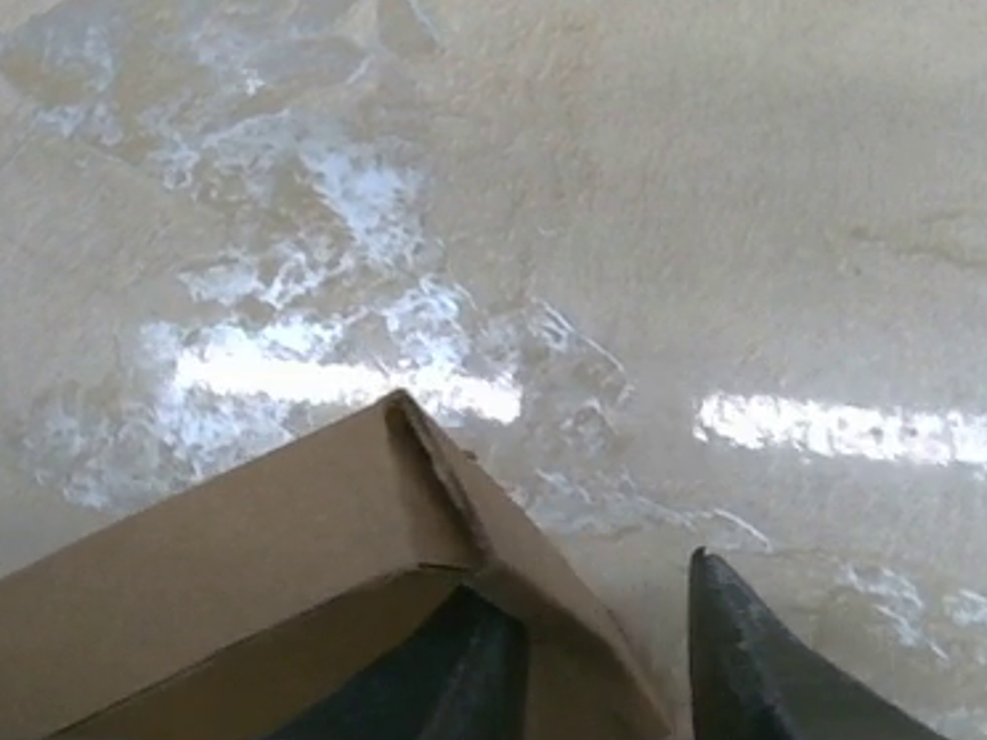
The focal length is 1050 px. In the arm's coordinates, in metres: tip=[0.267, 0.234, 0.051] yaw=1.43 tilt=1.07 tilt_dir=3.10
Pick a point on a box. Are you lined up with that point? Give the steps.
Box: pixel (282, 547)
Where the gripper would land, going straight down: (647, 592)
Gap right in the picture ≈ -0.026 m
Gap up in the picture ≈ 0.000 m
Picture right, in the arm's axes = (cos(yaw), sin(yaw)) = (cos(1.43), sin(1.43)) = (0.140, 0.990)
Picture up, in the arm's axes = (-sin(yaw), cos(yaw)) = (-0.990, 0.140)
Move = gap right × picture right + gap up × picture up = -0.026 × (0.140, 0.990) + 0.000 × (-0.990, 0.140) = (-0.004, -0.026) m
Target = tip + move = (0.267, 0.234) + (-0.004, -0.026) = (0.263, 0.208) m
Length of the move = √((-0.004)² + (-0.026)²) = 0.026 m
Lined up (within 0.02 m)? 0.026 ≥ 0.02, so no
